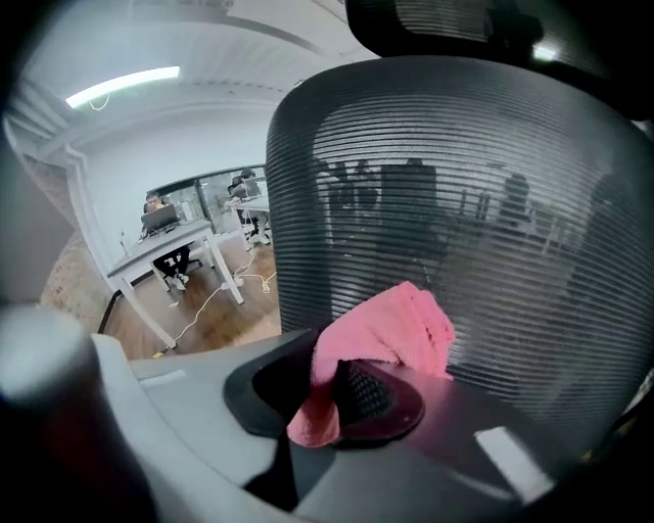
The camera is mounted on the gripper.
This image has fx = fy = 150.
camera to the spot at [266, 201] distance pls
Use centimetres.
147.2cm.
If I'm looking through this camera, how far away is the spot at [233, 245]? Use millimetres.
Approximately 2480mm.
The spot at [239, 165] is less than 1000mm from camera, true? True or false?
False
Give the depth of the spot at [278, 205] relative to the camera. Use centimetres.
12.5cm, roughly.
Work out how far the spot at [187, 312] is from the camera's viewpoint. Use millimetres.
It's 1154mm away.
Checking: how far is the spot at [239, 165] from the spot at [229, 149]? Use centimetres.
Best guess: 38.9cm.
